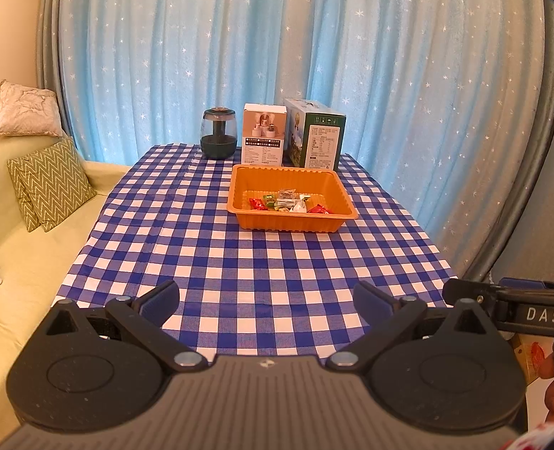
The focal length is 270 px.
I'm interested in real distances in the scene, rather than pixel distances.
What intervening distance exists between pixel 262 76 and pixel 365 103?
44.6 centimetres

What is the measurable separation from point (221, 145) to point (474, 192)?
1234mm

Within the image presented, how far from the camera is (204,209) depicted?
0.617 metres

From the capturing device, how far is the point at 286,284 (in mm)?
460

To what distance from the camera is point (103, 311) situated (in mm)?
79

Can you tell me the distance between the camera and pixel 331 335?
1.242 feet

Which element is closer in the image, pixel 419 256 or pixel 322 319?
pixel 322 319

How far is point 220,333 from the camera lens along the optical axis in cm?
36.2

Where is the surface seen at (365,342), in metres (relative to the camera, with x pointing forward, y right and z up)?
(0.067, 0.025, -0.033)

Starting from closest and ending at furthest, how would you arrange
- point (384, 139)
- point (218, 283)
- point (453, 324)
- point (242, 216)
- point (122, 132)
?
point (453, 324) → point (218, 283) → point (242, 216) → point (384, 139) → point (122, 132)

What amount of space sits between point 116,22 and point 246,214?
1260mm

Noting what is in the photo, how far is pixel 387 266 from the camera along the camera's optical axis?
0.519m

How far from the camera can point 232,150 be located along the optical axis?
876mm

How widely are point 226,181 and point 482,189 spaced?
122.3 centimetres

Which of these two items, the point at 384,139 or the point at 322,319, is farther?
the point at 384,139

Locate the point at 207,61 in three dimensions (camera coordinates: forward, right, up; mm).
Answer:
(933, -284, 677)

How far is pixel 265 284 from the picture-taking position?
45.2cm

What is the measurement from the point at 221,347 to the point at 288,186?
46.8 centimetres

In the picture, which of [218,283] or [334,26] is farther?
[334,26]

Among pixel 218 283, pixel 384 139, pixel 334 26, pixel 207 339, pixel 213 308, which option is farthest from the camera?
pixel 384 139

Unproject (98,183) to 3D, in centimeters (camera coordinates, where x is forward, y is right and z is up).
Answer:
(119.2, -96.0, 22.1)

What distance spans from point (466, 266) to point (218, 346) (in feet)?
4.753

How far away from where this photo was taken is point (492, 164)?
96.3 centimetres
